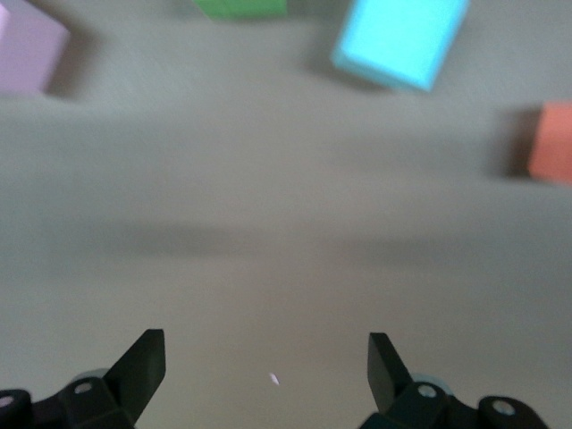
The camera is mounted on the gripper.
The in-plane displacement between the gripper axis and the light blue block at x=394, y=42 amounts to 77 millimeters to the right and 169 millimeters up.
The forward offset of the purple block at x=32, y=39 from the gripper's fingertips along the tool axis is 95 millimeters.
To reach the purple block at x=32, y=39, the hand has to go left.
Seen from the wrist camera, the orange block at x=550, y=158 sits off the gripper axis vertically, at 100 millimeters up.
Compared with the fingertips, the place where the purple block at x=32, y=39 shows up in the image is higher.
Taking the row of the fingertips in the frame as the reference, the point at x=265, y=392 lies below it.
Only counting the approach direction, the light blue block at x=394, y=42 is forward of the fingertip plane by 70 millimeters.
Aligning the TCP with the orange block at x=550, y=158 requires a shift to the right.
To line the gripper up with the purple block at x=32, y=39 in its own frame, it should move 171 millimeters to the left and 181 millimeters up.
